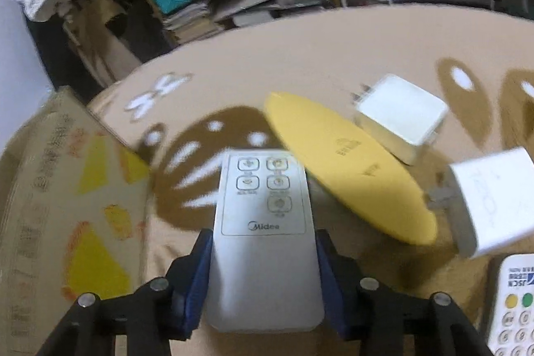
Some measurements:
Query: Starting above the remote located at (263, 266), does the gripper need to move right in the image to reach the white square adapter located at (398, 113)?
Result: yes
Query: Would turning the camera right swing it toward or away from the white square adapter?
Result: toward
